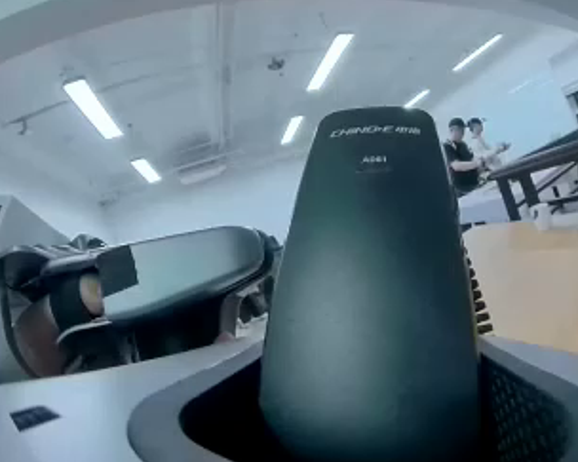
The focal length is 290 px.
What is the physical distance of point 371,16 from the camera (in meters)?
3.19

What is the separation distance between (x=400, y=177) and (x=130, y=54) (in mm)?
3802

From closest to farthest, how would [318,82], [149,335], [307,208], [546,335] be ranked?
[307,208] < [149,335] < [546,335] < [318,82]

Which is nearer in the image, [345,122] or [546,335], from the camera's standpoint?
[345,122]

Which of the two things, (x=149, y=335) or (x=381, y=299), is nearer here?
(x=381, y=299)

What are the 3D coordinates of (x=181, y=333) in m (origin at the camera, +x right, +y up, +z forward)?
(-0.059, -0.055, 0.158)

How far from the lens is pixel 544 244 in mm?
699

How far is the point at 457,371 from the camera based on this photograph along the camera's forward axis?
0.07 metres

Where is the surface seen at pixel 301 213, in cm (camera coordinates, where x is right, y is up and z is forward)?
(0.4, 0.6, 10.5)

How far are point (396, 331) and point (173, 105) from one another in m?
4.93

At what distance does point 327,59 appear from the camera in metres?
3.07

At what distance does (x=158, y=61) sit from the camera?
3138mm

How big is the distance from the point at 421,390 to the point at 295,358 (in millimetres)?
38

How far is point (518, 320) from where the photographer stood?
18.92 inches

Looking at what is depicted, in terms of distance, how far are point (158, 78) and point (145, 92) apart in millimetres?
322

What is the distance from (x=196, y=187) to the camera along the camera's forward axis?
598.7 cm

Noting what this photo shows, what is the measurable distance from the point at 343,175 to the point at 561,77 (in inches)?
233.46

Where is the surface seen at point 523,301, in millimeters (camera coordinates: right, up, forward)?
(534, -189, 525)

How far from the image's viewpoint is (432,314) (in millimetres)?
79

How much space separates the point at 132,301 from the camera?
0.13 meters

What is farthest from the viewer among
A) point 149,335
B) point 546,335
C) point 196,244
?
point 546,335

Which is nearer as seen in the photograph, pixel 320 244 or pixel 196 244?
pixel 320 244

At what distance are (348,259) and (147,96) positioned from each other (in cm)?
455.3
